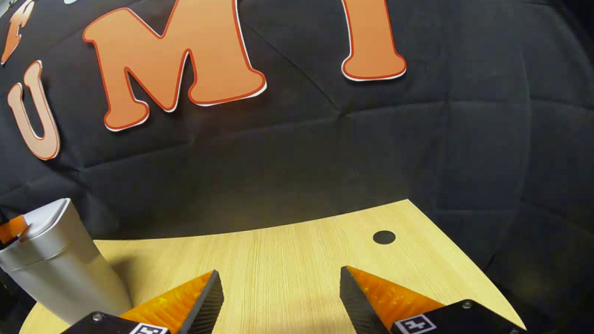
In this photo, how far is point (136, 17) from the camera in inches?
13.84

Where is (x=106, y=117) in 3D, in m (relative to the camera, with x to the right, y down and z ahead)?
(-0.472, -0.145, 0.445)

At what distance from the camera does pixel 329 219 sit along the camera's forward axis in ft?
2.287

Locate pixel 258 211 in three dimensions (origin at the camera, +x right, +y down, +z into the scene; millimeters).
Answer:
(-107, 143, 648)

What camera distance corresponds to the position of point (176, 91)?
458 mm

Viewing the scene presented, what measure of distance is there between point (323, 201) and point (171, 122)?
18.41 inches

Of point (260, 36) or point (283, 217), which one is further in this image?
point (283, 217)

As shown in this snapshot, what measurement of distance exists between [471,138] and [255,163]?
70.7cm

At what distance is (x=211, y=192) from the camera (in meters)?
0.594

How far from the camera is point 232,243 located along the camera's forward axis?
62.4 cm

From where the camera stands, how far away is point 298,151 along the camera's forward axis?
0.587 metres

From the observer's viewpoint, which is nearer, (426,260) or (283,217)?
(426,260)

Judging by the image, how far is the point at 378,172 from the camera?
65.9 centimetres

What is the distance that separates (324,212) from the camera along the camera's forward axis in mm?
692

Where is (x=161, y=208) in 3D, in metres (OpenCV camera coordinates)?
(-0.380, 0.133, 0.586)

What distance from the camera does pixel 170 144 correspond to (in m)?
0.516

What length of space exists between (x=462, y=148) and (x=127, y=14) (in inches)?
41.77

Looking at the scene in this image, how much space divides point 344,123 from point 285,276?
434 millimetres

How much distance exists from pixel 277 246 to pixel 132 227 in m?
0.456

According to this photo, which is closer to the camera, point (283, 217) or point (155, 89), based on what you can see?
point (155, 89)

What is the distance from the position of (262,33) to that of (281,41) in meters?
0.048
